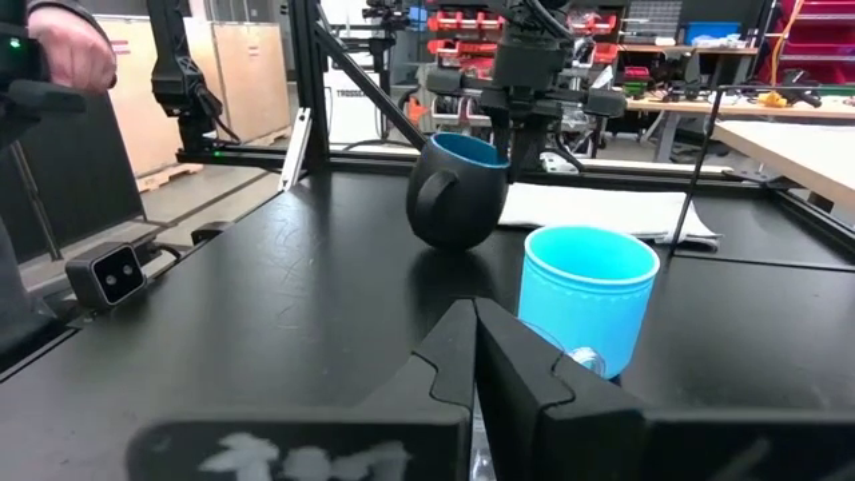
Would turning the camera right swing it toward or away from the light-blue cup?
toward

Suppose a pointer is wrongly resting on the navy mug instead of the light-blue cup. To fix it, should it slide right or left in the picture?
right

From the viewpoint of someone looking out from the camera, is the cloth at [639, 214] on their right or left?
right

